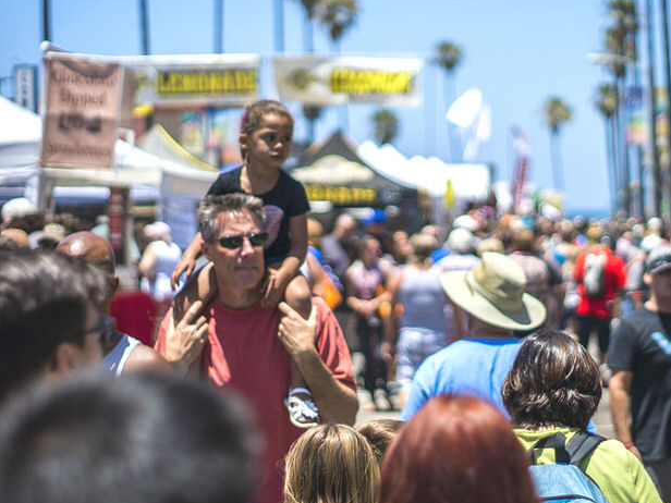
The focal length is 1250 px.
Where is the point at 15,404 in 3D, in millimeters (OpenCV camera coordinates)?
(-371, 178, 1495)

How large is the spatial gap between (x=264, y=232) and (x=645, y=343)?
2.58m

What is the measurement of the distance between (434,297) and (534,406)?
7846 millimetres

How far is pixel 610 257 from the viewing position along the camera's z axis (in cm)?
1538

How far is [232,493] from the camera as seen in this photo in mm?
1387

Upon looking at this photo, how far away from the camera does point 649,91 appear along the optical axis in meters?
44.4

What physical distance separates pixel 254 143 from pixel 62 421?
400 centimetres

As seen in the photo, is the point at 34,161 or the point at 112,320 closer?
the point at 112,320

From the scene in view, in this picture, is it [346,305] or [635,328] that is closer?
[635,328]

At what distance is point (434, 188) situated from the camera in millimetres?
31490

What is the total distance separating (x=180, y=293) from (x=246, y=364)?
39 centimetres

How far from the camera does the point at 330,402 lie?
4.46 m

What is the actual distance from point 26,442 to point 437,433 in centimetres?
87

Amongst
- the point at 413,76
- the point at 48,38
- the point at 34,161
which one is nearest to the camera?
the point at 34,161

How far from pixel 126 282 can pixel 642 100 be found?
50.1 m

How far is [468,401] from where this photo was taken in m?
2.16

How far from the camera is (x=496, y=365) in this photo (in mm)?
4895

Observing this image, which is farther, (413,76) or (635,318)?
(413,76)

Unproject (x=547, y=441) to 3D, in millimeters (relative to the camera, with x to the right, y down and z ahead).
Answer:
(598, 537, 3496)

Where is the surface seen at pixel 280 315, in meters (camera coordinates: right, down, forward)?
(-0.20, 0.23, 4.58)

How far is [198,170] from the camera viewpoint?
2071cm

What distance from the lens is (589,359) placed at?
3.75 meters

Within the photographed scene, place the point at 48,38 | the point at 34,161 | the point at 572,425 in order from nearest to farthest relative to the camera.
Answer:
the point at 572,425, the point at 34,161, the point at 48,38
